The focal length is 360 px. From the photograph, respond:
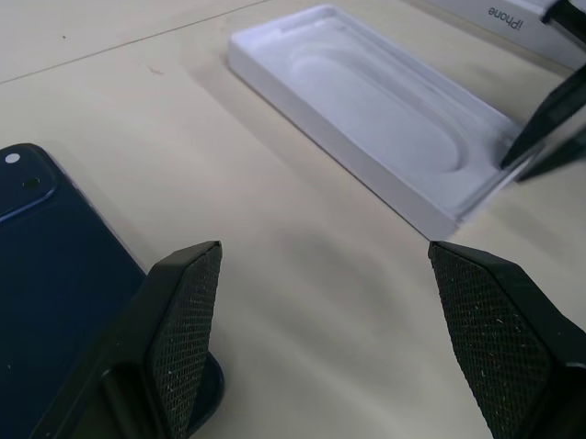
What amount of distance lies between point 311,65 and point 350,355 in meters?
0.191

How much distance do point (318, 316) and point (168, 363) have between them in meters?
0.093

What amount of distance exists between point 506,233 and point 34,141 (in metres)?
0.254

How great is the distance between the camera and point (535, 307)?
0.065m

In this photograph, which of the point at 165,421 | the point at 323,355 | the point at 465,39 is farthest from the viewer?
the point at 465,39

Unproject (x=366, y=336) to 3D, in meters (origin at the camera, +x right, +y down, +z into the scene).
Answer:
(0.029, 0.047, 0.144)

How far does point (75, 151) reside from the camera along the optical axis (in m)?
0.189

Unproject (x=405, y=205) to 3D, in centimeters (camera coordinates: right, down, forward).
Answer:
(5.6, -0.7, 18.0)

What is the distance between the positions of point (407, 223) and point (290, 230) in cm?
6.1

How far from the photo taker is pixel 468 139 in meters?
0.217

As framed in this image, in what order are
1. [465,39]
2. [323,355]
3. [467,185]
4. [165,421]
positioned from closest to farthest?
[165,421]
[323,355]
[467,185]
[465,39]

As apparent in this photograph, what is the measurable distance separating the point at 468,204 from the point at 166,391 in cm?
17.3

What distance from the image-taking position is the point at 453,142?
0.219m

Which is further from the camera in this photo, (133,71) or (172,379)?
(133,71)

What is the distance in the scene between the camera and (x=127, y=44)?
25.5 centimetres

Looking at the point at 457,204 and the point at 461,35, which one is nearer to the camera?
the point at 457,204

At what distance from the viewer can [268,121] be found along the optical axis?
22.4cm

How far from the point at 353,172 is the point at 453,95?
98 millimetres

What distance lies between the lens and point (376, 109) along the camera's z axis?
0.753 feet

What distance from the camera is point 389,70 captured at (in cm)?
24.8

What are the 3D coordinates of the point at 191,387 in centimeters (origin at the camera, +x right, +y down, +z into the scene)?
(-2.1, 3.5, 7.6)

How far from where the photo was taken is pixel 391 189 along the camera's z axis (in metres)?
0.182

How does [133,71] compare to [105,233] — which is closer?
[105,233]
